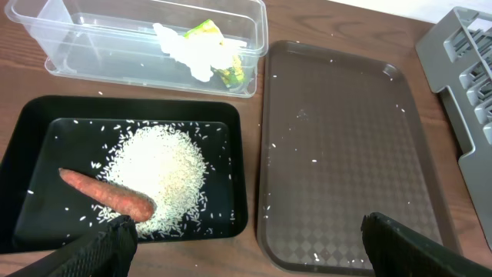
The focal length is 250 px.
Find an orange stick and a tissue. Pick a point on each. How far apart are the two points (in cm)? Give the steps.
Orange stick: pixel (108, 191), depth ≈ 29.2 cm
Tissue: pixel (192, 53), depth ≈ 34.2 cm
Difference across the image ≈ 20.0 cm
Depth difference = 34.2 - 29.2 = 5.0 cm
Total distance = √(difference across the image² + depth difference²) = √(20.0² + 5.0²) = 20.6 cm
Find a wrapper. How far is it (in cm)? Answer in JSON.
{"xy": [205, 31], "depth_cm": 41.6}
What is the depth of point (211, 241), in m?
0.313
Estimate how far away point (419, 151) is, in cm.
44.4
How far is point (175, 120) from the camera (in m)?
0.380
